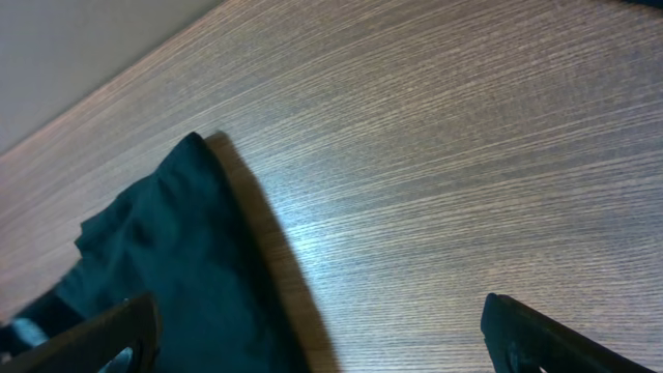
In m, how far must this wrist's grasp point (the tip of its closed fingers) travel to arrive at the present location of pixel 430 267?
0.155

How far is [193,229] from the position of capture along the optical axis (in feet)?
1.014

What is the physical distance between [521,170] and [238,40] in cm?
26.5

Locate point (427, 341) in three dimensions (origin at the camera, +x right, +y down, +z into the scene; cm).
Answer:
(6.8, 10.7, 23.0)

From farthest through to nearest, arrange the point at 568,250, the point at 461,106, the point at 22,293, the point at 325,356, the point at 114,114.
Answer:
the point at 22,293, the point at 114,114, the point at 325,356, the point at 461,106, the point at 568,250

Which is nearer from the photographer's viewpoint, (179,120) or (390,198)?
(390,198)

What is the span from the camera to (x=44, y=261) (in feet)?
1.505

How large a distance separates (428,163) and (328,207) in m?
0.084

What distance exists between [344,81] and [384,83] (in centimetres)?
3.4

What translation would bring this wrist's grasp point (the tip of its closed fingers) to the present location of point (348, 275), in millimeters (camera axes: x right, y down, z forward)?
(16, 34, 163)

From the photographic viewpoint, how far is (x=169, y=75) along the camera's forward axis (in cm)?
35.8

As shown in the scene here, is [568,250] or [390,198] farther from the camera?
[390,198]

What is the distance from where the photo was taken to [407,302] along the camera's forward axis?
237mm

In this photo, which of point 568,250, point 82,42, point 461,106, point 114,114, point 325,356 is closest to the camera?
point 568,250

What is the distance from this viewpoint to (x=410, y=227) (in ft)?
0.783

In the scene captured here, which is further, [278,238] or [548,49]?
[278,238]

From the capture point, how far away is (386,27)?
25.2cm

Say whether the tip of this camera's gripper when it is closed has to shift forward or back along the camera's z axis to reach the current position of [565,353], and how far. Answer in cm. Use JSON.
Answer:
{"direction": "back", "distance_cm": 3.0}

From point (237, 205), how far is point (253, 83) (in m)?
0.113

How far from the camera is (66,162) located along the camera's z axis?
17.42 inches

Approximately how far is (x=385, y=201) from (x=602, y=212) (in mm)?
128

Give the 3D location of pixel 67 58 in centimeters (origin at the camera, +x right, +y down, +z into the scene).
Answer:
(-28.0, -13.7, 35.7)

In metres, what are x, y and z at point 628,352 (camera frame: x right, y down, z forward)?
(0.165, 0.092, 0.183)

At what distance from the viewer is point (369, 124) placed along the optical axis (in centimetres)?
25.5

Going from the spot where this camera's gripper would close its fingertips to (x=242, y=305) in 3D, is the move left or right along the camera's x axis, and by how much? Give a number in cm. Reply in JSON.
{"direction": "left", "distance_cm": 7.2}

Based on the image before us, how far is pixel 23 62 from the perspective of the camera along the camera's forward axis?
0.346 m

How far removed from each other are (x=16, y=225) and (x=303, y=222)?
1.644ft
